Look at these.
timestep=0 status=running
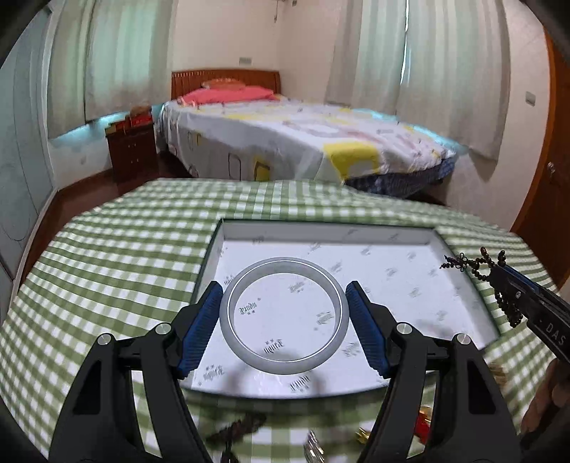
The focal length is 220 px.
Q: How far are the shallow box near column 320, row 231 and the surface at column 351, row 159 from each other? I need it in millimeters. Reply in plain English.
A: Straight-line distance, the shallow box near column 320, row 231 to the surface at column 351, row 159: 310mm.
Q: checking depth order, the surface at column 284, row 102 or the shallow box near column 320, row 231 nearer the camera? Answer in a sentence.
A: The surface at column 284, row 102 and the shallow box near column 320, row 231 differ in depth, and the closer of them is the shallow box near column 320, row 231.
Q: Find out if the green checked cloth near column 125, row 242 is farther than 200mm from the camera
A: Yes.
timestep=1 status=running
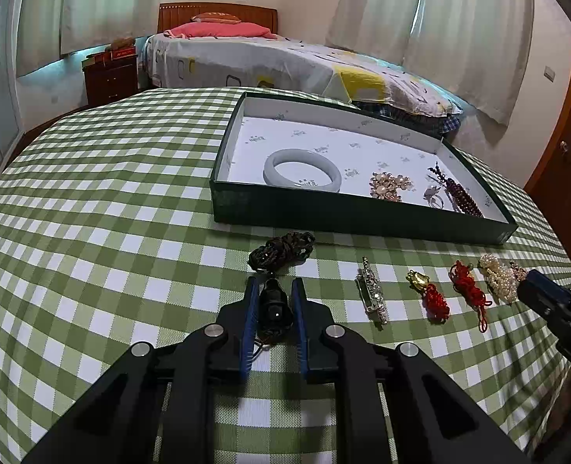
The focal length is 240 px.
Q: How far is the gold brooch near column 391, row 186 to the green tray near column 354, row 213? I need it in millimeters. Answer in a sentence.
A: Taking depth into account, the gold brooch near column 391, row 186 and the green tray near column 354, row 213 are 86mm apart.
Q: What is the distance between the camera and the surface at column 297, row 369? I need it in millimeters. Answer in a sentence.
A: The camera is separated from the surface at column 297, row 369 by 104mm.
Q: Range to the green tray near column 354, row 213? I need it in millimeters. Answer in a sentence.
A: The estimated depth of the green tray near column 354, row 213 from the camera is 157mm.
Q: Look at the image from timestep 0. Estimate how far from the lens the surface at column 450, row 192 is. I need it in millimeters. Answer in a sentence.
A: Seen from the camera, the surface at column 450, row 192 lies at a depth of 1351mm.
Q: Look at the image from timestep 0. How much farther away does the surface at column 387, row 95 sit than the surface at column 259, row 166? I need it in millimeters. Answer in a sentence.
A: Subtracting the depth of the surface at column 259, row 166 from that of the surface at column 387, row 95 gives 733mm.
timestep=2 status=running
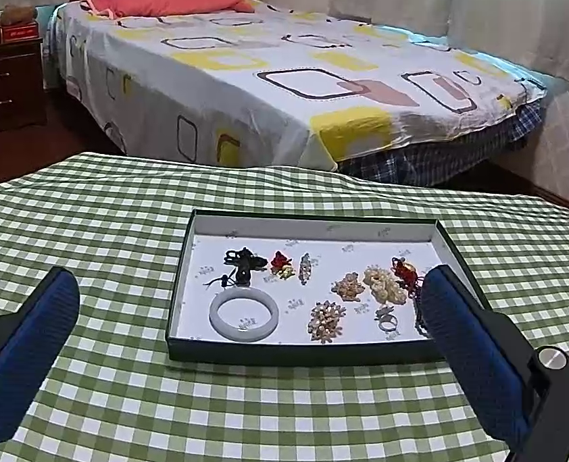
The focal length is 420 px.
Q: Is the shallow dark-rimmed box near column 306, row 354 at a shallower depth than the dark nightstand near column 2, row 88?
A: Yes.
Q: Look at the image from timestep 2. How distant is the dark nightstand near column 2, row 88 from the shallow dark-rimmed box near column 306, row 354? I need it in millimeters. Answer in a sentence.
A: The dark nightstand near column 2, row 88 lies at a distance from the shallow dark-rimmed box near column 306, row 354 of about 2100mm.
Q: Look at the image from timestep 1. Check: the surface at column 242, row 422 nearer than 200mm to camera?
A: Yes.
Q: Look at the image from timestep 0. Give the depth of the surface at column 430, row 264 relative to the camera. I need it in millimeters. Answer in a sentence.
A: The surface at column 430, row 264 has a depth from the camera of 275mm.
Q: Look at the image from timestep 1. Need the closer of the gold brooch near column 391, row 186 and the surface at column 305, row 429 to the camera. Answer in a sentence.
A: Of the two, the gold brooch near column 391, row 186 and the surface at column 305, row 429, the one nearest the camera is the surface at column 305, row 429.
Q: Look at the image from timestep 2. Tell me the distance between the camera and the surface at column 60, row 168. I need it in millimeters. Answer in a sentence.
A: Relative to the camera, the surface at column 60, row 168 sits at a depth of 645mm.
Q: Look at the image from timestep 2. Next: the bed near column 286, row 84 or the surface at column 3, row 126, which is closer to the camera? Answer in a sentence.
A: Between the bed near column 286, row 84 and the surface at column 3, row 126, the one that comes first in depth is the bed near column 286, row 84.
